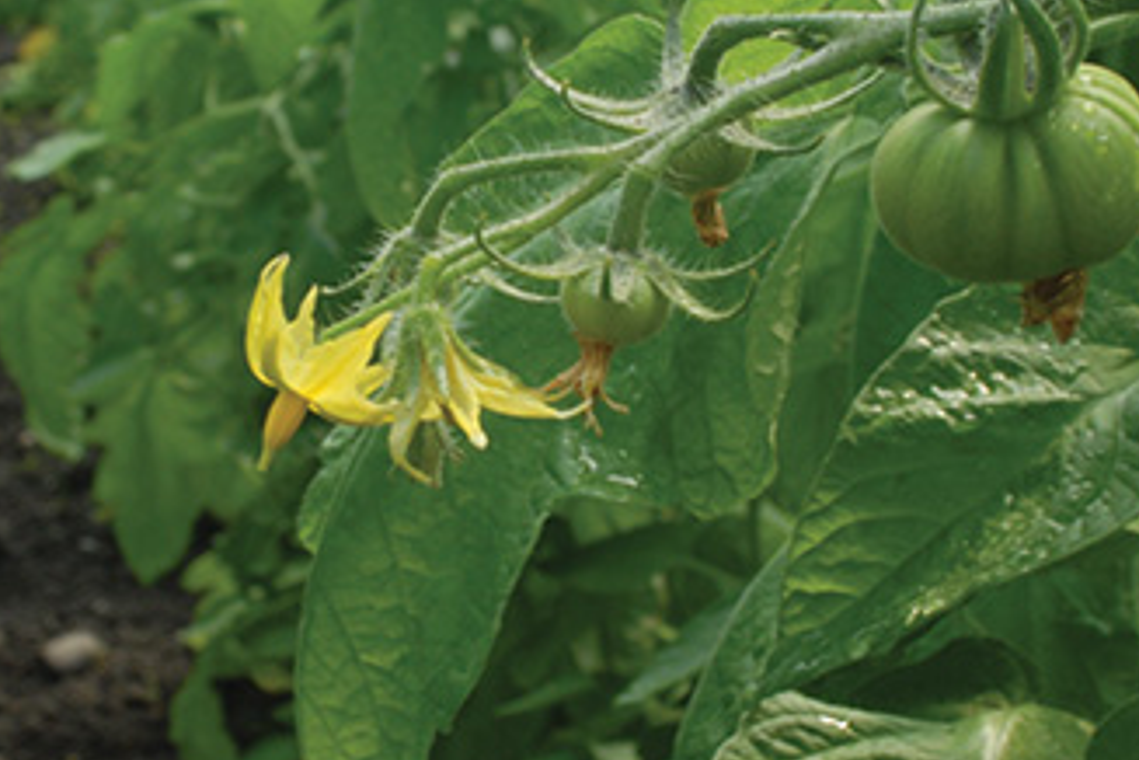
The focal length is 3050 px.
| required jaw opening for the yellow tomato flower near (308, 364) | 0.8 inches. |
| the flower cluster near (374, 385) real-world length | 1.6 inches. |
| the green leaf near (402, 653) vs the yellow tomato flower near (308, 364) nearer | The yellow tomato flower. |
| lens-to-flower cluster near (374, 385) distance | 15.6 inches. |
